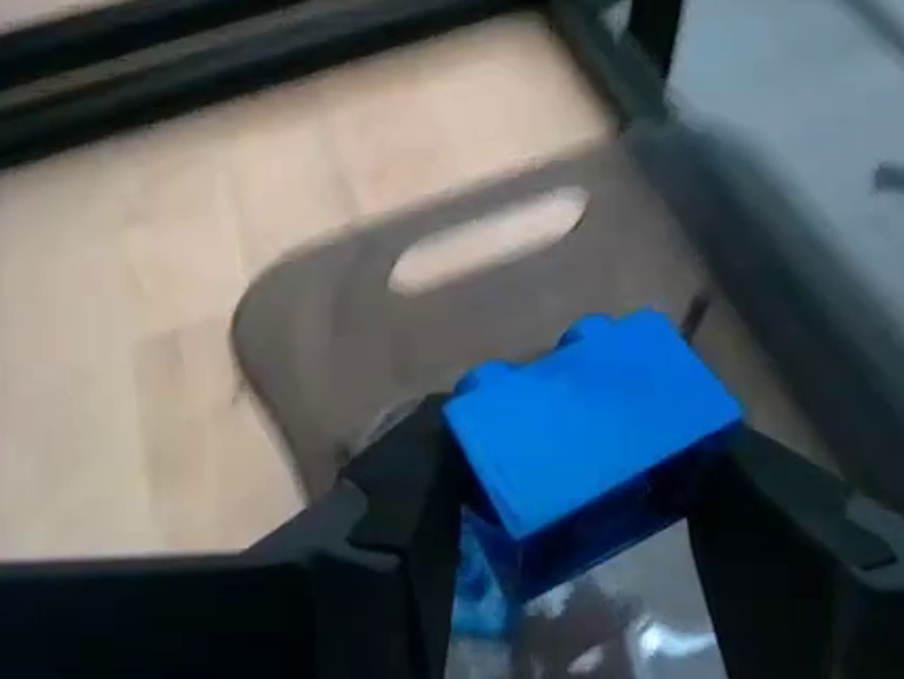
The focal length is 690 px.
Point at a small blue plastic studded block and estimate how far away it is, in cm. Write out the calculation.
Position in the image: (586, 427)
Opposite edges: (486, 491), (712, 378)
Apparent size = √((712 − 486)² + (491 − 378)²) = 253 px
Actual size ≈ 3.1 cm
Depth = focal length × actual size / apparent size = 690 × 3.1 / 253 = 8.5 cm
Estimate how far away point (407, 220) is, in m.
0.176
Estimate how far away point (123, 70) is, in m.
0.317
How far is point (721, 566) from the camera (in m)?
0.084
